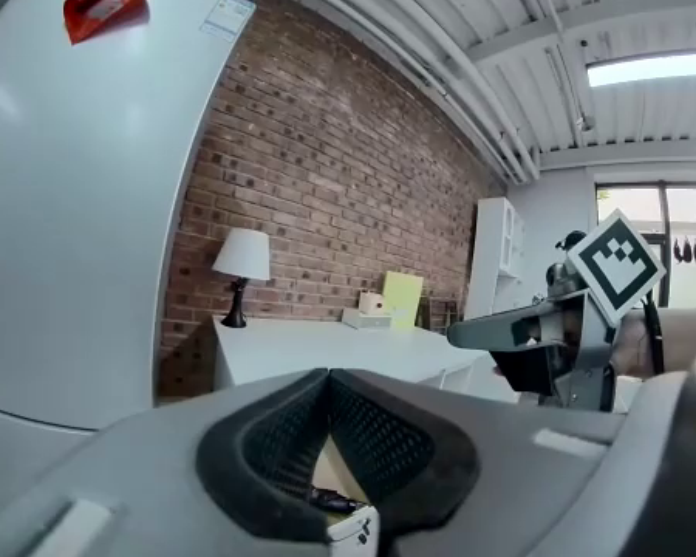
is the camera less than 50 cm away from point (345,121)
Nope.
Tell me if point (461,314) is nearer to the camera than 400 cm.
Yep.
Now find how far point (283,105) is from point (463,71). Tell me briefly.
Close to 156.2 cm.
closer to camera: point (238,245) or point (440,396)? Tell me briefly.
Should be point (440,396).
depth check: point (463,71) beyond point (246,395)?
Yep.
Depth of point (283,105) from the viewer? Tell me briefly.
About 89.5 cm from the camera.
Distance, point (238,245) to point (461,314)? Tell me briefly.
Somewhere around 209.0 cm.
